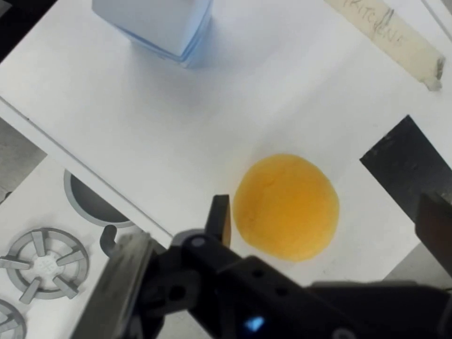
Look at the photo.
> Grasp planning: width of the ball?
6.6cm
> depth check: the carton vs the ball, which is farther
the ball
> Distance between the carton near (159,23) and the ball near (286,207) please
11.5cm
